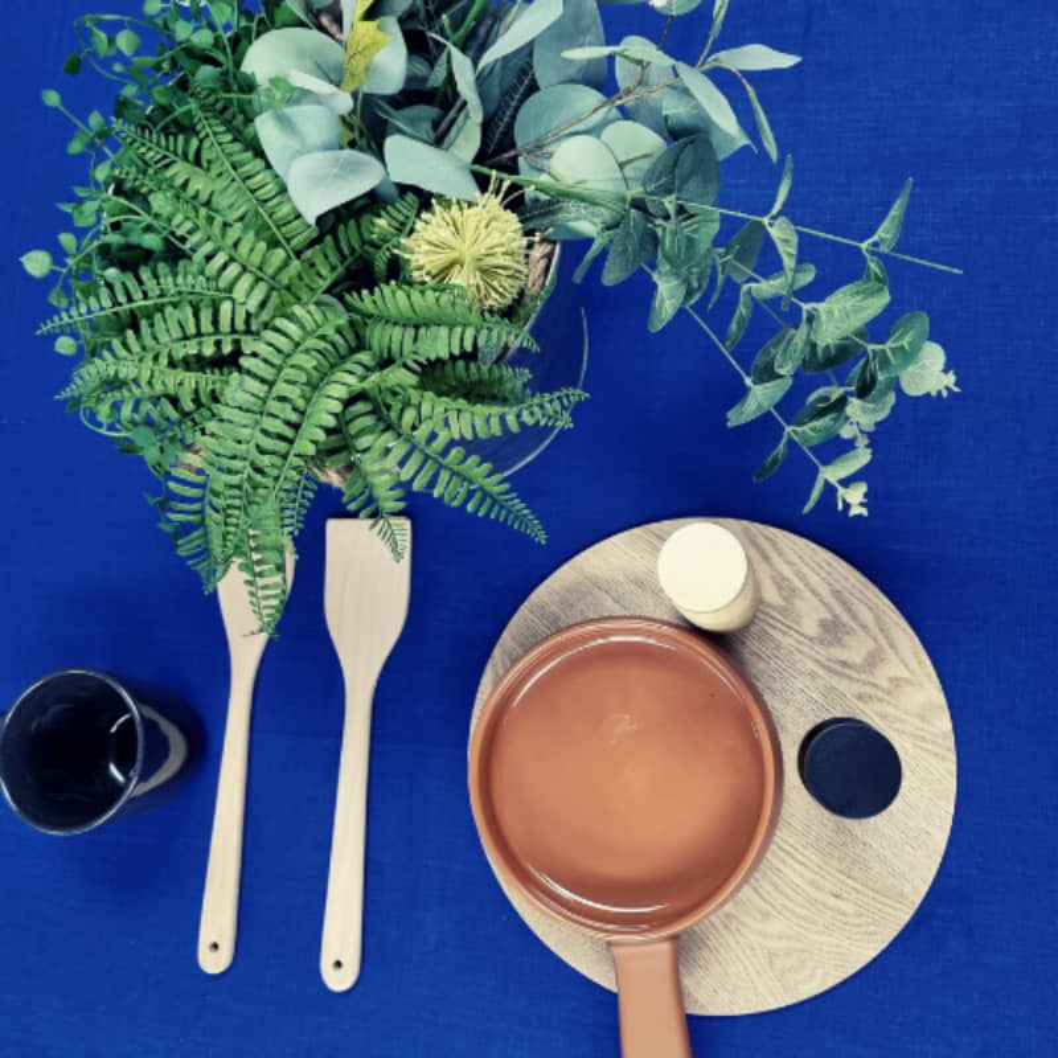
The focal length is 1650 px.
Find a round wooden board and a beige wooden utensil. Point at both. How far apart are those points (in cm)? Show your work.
Round wooden board: at (803, 689), depth ≈ 103.7 cm
Beige wooden utensil: at (360, 657), depth ≈ 111.0 cm
Gap in the image plane ≈ 28.6 cm
Depth gap = 111.0 - 103.7 = 7.3 cm
Distance = √(gap in the image plane² + depth gap²) = √(28.6² + 7.3²) = 29.5 cm
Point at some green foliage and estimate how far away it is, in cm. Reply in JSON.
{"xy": [275, 352], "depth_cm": 86.9}
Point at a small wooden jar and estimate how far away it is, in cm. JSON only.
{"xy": [709, 577], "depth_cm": 100.0}
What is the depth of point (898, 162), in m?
1.076
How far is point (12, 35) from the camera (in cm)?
120.1
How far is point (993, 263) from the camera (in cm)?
106.3
